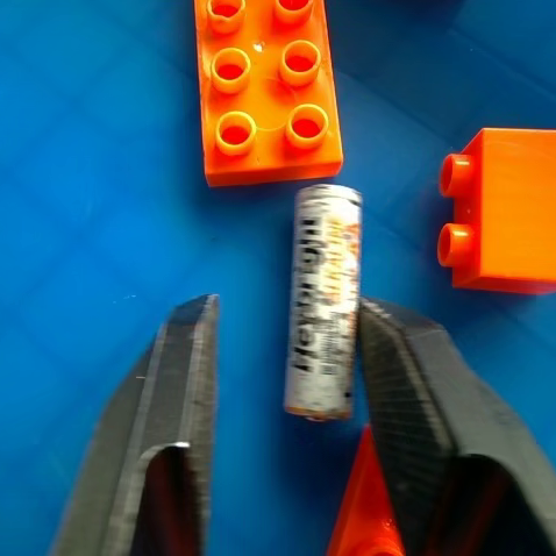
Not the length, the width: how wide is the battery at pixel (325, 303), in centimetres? about 1.4 cm
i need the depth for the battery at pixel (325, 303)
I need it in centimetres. about 9.4 cm
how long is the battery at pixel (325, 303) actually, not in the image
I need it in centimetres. about 4.9 cm
